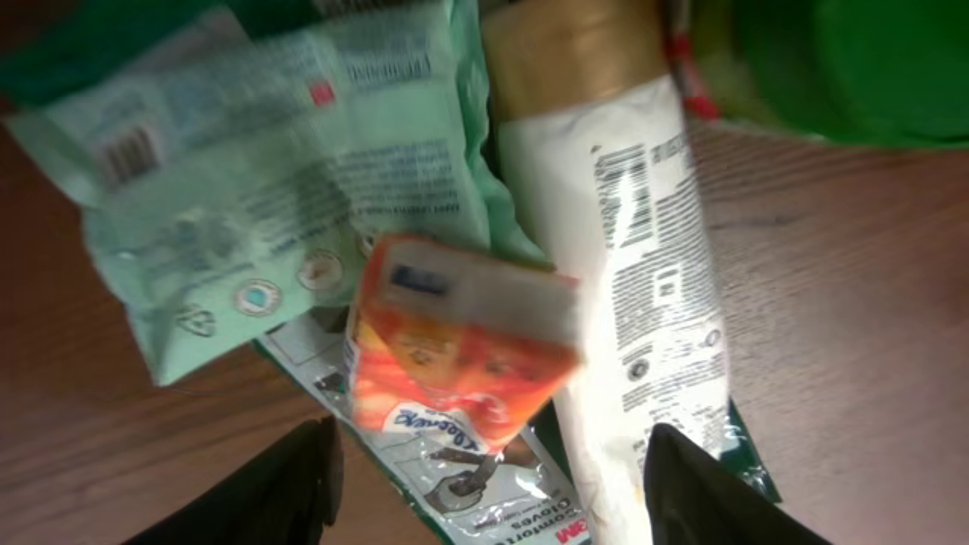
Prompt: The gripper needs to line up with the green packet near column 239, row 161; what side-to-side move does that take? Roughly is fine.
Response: Just about 6 cm left.

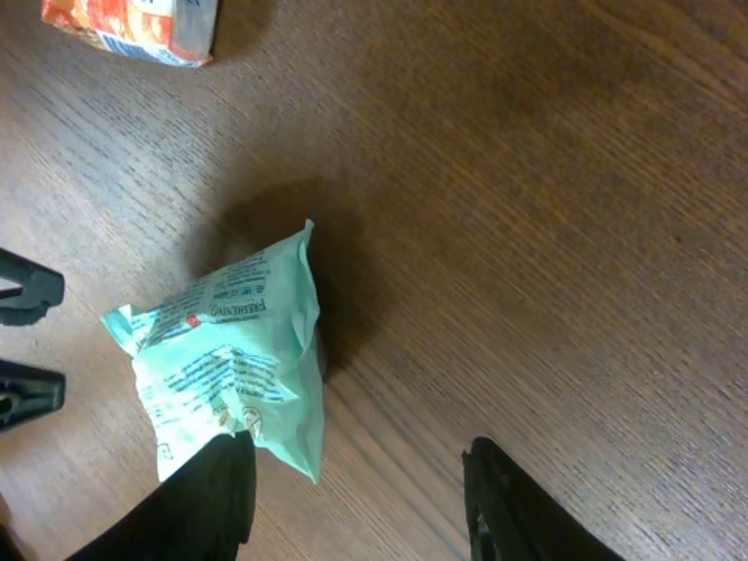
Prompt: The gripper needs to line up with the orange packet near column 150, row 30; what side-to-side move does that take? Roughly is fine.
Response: Just about 7 cm left.

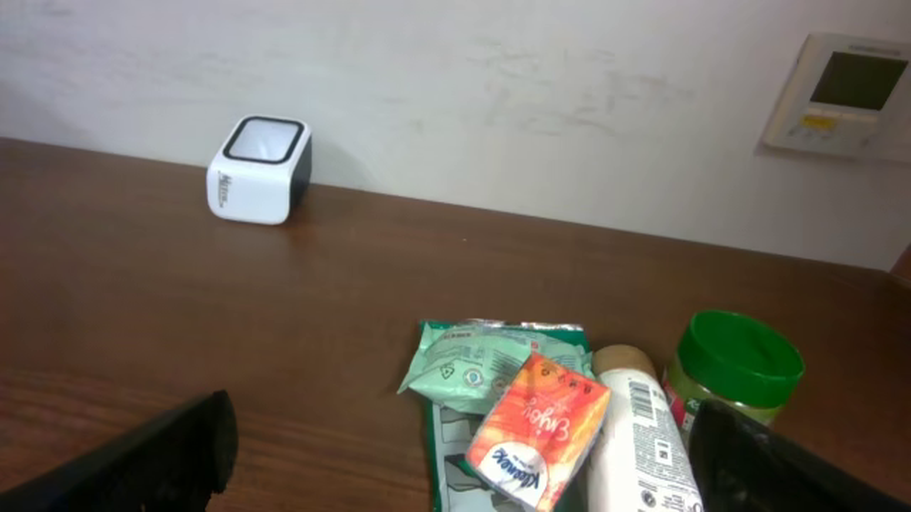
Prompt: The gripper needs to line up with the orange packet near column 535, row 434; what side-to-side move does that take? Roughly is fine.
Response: Just about 4 cm right.

